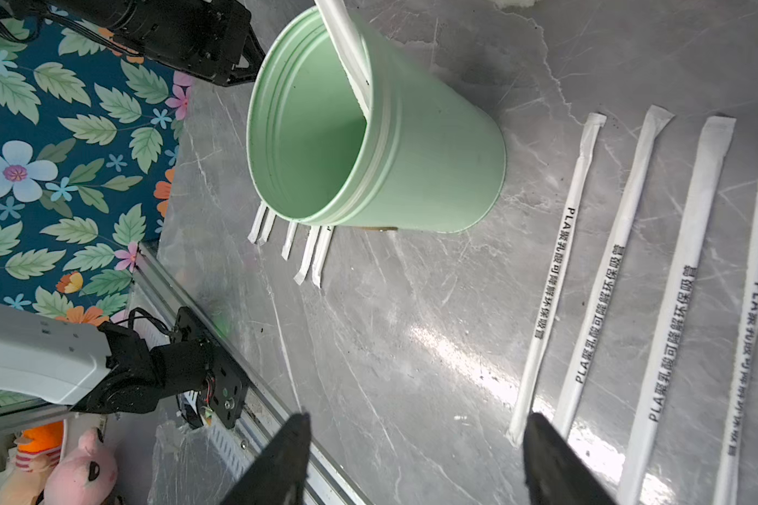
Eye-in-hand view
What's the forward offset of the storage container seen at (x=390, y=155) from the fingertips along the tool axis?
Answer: 112 millimeters.
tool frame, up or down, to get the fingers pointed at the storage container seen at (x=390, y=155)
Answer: Up.
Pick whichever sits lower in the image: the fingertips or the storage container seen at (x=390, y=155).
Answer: The fingertips.
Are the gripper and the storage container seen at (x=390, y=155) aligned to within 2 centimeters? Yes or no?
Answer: No.
